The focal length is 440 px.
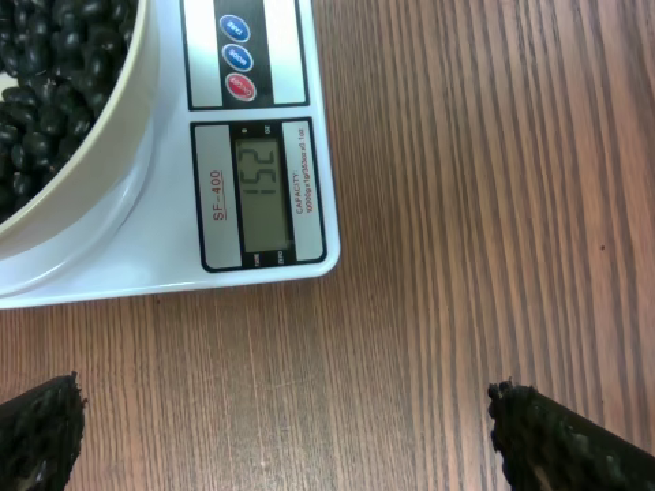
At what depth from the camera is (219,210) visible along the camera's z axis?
194mm

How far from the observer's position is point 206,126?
197 millimetres

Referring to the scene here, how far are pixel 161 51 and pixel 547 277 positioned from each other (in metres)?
0.214

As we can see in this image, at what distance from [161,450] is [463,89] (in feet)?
0.761

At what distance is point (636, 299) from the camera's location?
22.9cm

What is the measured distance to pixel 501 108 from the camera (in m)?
0.233

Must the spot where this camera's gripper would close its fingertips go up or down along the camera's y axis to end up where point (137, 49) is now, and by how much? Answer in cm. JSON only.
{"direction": "up", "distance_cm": 8.8}

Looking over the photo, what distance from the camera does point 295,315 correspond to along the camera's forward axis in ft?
0.701

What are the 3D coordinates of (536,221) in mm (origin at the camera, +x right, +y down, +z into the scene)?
(105, -12, 228)

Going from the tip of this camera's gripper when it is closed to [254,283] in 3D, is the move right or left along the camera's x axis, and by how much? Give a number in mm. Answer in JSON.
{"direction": "left", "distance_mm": 26}

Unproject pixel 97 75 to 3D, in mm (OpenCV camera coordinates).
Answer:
(-79, -59, 147)

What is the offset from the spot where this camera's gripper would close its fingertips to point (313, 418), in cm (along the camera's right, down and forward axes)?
(0.0, 4.8, 11.5)

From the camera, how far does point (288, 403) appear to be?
8.24 inches

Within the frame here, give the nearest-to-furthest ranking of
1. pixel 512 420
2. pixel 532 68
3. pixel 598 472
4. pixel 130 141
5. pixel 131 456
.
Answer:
pixel 598 472 → pixel 512 420 → pixel 130 141 → pixel 131 456 → pixel 532 68

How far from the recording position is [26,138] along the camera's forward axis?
0.498ft

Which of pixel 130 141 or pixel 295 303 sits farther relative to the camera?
pixel 295 303

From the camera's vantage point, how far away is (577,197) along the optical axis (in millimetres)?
232

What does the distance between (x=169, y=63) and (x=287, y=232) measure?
94 millimetres

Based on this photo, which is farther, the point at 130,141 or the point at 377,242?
the point at 377,242

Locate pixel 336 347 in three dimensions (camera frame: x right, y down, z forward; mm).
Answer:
(4, 49, 214)

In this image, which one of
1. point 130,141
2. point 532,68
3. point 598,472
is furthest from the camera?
point 532,68

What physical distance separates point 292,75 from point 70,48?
0.095m

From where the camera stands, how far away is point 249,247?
0.195 meters

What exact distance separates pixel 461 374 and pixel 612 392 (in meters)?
0.075

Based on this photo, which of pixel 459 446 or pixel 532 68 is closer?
pixel 459 446

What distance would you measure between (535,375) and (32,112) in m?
0.246

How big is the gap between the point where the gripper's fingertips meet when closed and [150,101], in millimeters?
108
